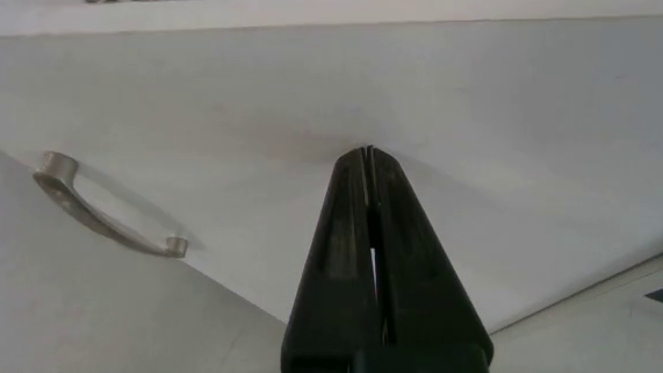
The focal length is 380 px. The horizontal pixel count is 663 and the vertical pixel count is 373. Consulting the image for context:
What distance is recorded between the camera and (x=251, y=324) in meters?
0.880

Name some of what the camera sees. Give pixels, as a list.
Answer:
- door handle (95, 219)

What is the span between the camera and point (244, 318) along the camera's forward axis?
89.6 centimetres

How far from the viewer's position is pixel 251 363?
33.36 inches

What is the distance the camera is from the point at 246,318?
0.894 meters
